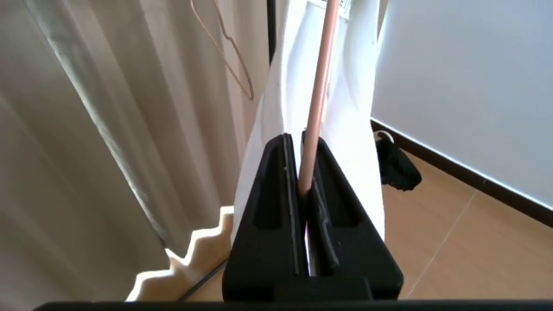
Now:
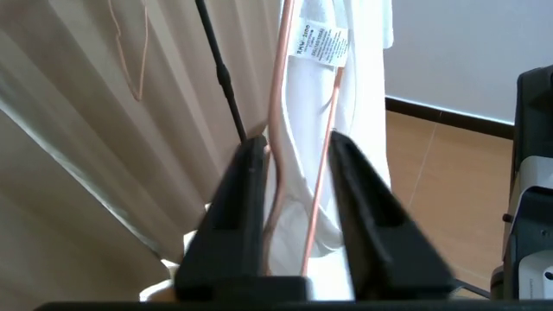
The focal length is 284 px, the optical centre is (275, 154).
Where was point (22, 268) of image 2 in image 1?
[43, 222]
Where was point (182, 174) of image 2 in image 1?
[208, 172]
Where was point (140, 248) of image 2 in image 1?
[149, 232]
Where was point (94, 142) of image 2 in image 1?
[138, 124]
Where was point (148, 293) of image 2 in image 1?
[143, 277]
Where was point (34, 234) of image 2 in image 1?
[62, 195]
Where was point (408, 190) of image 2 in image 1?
[429, 252]
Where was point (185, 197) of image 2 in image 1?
[204, 195]
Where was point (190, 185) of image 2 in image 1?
[212, 185]
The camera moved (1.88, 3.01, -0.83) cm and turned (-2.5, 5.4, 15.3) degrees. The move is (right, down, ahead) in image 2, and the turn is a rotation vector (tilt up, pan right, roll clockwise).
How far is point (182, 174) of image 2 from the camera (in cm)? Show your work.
Same point in image 1: (208, 172)
Lens distortion: small
Corrected for the turn = (208, 172) rotated by (2.5, -5.4, -15.3) degrees = (185, 181)
Disparity in y = 181 − 174 = 7 px, too small to triangulate
Estimated depth ≈ 120.2 cm
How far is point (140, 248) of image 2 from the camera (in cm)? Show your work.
Same point in image 1: (149, 232)
Lens distortion: small
Corrected for the turn = (149, 232) rotated by (2.5, -5.4, -15.3) degrees = (143, 257)
Disparity in y = 257 − 248 = 9 px, too small to triangulate
Estimated depth ≈ 106.9 cm
